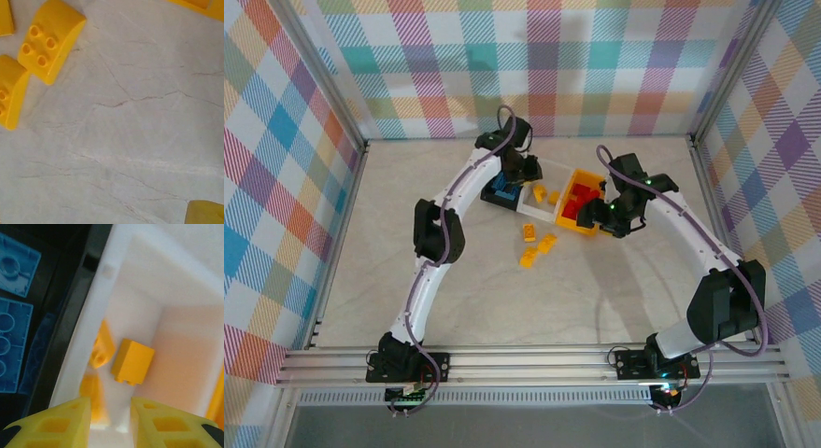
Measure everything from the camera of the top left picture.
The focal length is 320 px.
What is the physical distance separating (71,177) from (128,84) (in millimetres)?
105

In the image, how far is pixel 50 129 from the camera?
280 mm

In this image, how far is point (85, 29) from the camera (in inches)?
9.40

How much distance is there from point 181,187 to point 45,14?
0.166m

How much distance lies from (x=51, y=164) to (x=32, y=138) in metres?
0.030

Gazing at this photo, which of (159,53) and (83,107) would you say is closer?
(159,53)

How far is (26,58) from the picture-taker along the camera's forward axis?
9.67 inches

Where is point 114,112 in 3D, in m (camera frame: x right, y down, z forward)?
(0.002, 0.000, 0.251)

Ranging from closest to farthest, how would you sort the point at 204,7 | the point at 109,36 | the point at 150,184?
the point at 204,7
the point at 109,36
the point at 150,184

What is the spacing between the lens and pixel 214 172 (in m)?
0.237

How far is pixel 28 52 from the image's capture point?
0.777 ft

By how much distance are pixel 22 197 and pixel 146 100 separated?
171mm

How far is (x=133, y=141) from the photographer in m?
0.254

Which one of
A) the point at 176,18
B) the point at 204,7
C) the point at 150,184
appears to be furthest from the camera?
the point at 150,184

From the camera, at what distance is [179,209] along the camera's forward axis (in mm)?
257

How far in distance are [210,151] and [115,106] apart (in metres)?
0.076

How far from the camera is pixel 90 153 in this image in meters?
0.272

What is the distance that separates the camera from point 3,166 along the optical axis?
31.6 centimetres

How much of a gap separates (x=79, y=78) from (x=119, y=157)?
0.235ft

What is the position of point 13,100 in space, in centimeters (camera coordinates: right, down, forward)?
(-8.4, -1.0, 26.5)

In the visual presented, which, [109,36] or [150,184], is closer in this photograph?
[109,36]

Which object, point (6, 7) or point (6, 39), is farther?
point (6, 39)

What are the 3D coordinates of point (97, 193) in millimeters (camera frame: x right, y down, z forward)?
(-13, 72, 282)
